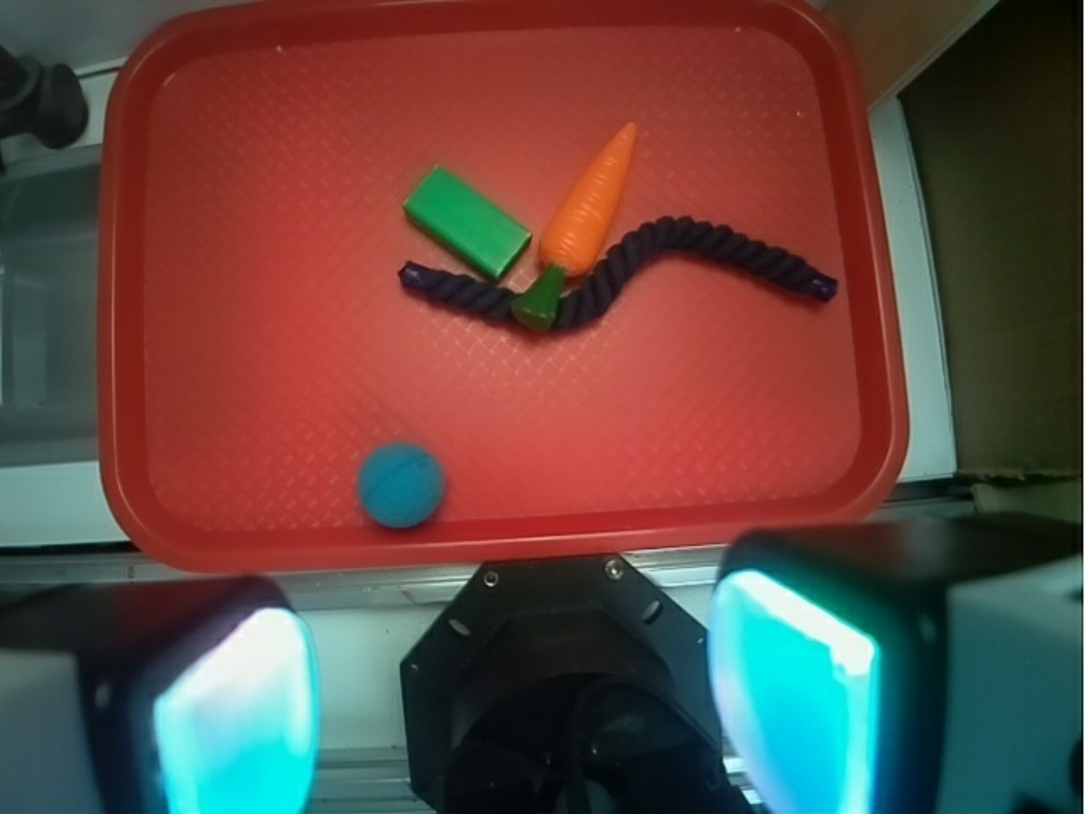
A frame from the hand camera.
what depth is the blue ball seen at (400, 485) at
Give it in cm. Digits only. 25.6
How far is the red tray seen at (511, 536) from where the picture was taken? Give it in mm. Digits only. 274
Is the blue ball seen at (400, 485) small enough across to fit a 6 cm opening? Yes.
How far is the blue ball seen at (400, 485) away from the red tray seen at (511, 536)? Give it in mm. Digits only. 60
